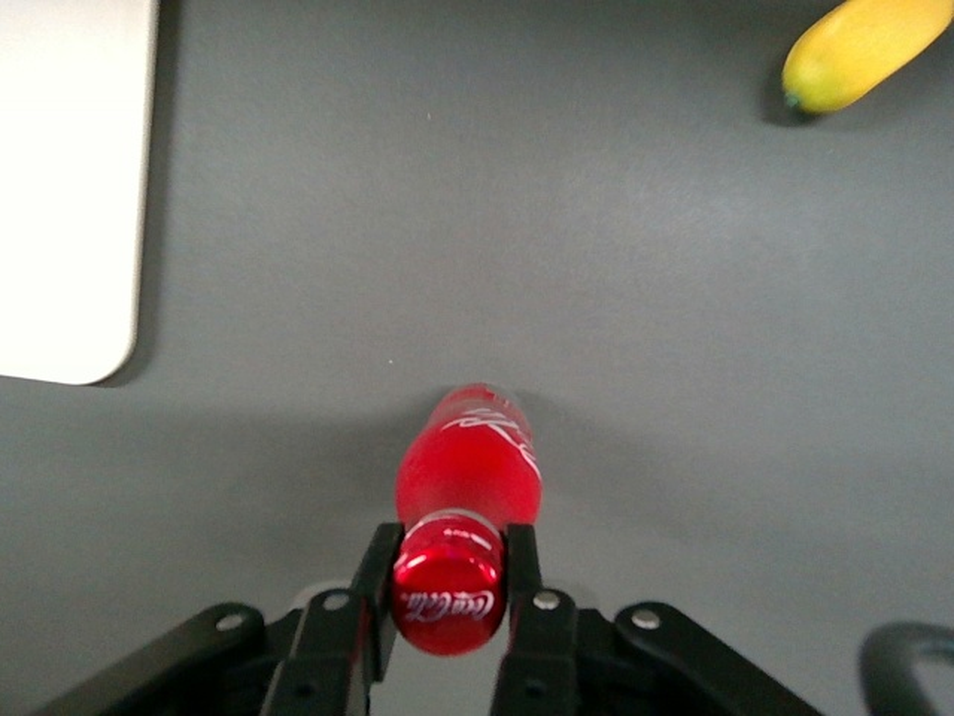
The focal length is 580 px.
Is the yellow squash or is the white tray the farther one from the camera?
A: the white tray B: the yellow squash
A
